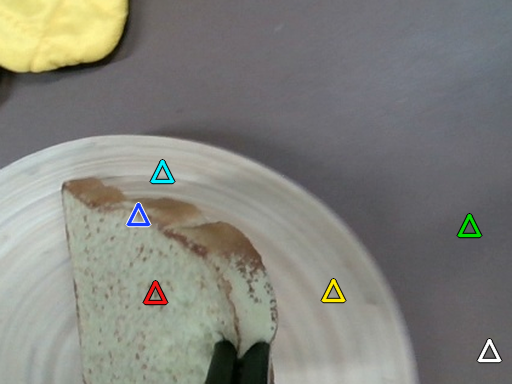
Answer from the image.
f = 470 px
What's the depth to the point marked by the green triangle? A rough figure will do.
28 cm

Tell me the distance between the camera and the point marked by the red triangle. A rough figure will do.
17 cm

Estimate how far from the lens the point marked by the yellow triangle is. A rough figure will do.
26 cm

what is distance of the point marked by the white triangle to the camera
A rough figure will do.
29 cm

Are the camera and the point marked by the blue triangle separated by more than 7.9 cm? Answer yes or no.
yes

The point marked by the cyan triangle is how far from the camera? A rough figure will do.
25 cm

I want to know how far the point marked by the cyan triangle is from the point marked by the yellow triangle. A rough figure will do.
11 cm

